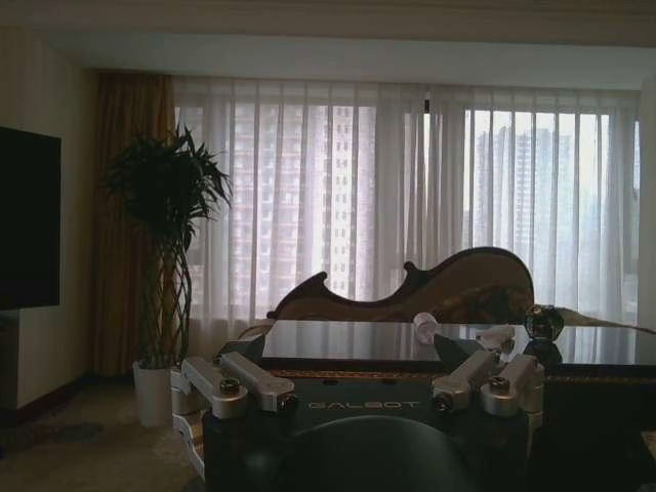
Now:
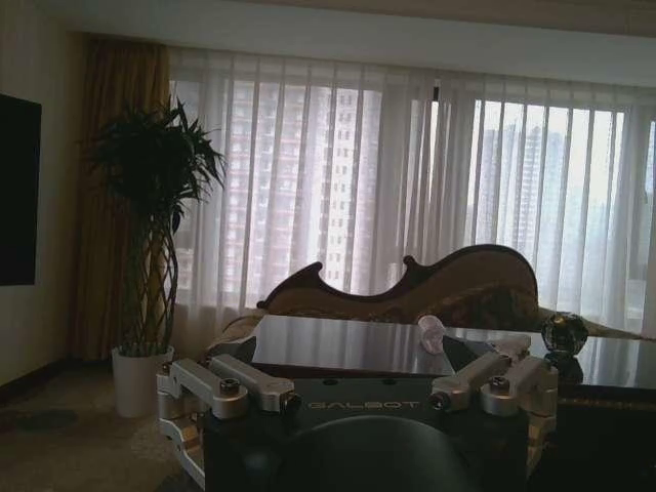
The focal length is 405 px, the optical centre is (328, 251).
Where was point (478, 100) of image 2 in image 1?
[467, 111]
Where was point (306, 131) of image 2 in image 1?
[306, 146]
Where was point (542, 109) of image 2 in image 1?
[529, 115]
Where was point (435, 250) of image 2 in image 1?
[434, 255]
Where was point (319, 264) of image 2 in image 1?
[324, 274]
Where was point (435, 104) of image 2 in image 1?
[426, 115]
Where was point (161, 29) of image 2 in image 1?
[166, 61]
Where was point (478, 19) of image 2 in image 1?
[460, 39]
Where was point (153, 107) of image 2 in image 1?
[161, 133]
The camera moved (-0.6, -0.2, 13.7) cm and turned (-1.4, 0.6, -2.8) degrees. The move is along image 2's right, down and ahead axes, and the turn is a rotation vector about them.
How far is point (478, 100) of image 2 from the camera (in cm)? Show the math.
In image 1: (467, 111)
Lens distortion: small
With the camera's turn undone = (467, 111) rotated by (1.4, -0.6, 2.8) degrees = (470, 107)
Parallax in x = 470 - 478 = -8 px, too small to triangulate
Depth ≈ 303.2 cm
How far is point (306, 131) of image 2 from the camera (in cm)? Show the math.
In image 1: (306, 146)
Lens distortion: small
With the camera's turn undone = (306, 146) rotated by (1.4, -0.6, 2.8) degrees = (307, 134)
Parallax in y = 134 - 131 = 3 px, too small to triangulate
Depth ≈ 296.3 cm
